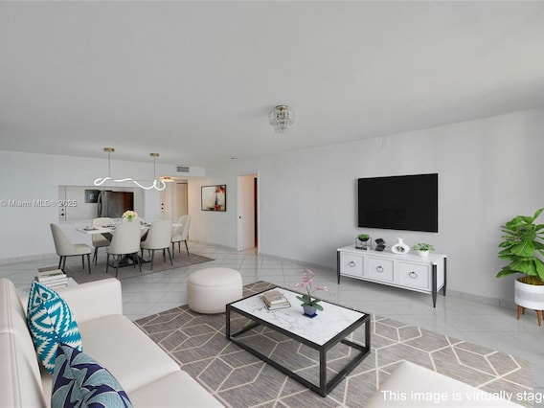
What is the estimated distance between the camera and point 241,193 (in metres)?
6.90

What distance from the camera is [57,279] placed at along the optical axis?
96.7 inches

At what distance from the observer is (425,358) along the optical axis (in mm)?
2263

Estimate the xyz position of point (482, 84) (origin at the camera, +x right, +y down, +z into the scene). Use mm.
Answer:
(1839, -1047, 2445)

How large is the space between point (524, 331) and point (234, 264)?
4.20 metres

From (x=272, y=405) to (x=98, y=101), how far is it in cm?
301

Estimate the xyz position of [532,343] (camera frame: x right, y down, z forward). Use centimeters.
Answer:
(236, 126, 254)

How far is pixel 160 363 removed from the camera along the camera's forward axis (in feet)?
4.75

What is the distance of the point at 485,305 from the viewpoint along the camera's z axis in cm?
344

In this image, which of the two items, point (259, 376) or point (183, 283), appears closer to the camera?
point (259, 376)

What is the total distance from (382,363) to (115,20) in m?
2.97

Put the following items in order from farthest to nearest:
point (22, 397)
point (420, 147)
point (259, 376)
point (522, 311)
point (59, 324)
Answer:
point (420, 147) > point (522, 311) > point (259, 376) > point (59, 324) > point (22, 397)

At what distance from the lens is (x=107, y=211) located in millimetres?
6695

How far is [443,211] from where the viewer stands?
3765 mm

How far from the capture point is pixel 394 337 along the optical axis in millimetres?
2598

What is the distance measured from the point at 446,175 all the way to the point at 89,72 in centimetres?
417

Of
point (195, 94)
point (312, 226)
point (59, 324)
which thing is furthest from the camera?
point (312, 226)

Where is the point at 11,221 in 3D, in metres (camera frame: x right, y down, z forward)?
(-5.29, 0.36, 5.22)

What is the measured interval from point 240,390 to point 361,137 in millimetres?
3757

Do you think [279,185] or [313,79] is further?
[279,185]

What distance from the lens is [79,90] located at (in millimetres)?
2341

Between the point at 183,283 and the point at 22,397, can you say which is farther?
the point at 183,283

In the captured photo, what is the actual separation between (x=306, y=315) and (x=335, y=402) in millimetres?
605
